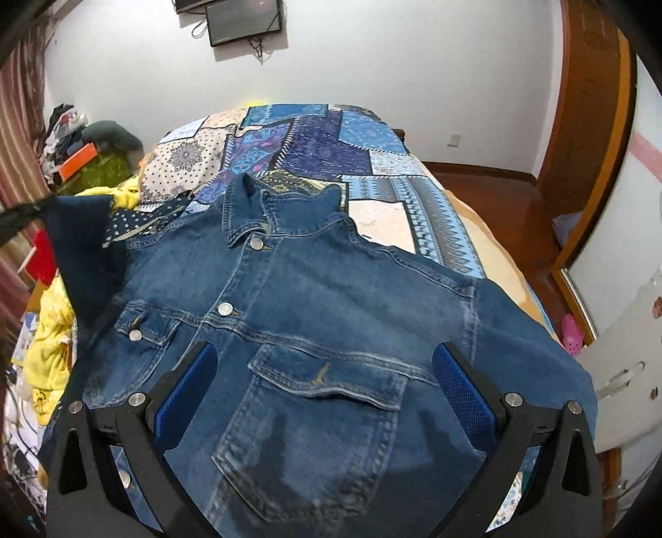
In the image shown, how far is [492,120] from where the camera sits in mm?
1234

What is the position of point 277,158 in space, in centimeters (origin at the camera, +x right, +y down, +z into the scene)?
(-9.8, -25.2, 51.1)

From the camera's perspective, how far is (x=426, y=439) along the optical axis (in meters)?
0.149

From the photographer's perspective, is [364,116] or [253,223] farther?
[364,116]

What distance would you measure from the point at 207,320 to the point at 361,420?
0.595 feet

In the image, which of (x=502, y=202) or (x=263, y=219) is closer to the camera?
(x=263, y=219)

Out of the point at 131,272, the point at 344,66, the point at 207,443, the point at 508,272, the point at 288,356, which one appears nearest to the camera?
the point at 207,443

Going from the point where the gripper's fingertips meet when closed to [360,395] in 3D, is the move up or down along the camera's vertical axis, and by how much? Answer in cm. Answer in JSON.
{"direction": "down", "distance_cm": 5.6}

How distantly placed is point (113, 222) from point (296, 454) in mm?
592

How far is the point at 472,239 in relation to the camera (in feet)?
1.046

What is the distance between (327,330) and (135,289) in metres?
0.279

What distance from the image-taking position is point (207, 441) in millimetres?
144

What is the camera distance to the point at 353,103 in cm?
125.3

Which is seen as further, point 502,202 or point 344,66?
point 502,202

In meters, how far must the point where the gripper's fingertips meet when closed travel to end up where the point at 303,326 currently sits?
0.118

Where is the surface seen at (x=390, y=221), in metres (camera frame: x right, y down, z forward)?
(0.103, -0.078, 0.367)

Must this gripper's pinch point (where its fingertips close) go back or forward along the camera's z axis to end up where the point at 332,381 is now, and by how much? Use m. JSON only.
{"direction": "forward", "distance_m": 0.063}

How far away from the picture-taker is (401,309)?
0.805ft

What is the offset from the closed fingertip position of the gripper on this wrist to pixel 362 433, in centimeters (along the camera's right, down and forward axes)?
(2.8, 7.8, 2.7)

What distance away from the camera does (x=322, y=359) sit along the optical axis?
21.6 centimetres

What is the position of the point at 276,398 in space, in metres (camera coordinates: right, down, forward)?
(-0.036, 0.099, 0.184)

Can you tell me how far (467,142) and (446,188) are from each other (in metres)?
0.431

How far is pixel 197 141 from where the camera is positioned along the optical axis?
1.917ft

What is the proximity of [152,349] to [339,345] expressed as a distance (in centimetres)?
20.0

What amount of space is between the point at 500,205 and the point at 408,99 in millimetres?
876

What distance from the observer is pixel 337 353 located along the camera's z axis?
0.722ft

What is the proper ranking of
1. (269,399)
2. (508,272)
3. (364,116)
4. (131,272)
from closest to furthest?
(269,399) < (508,272) < (131,272) < (364,116)
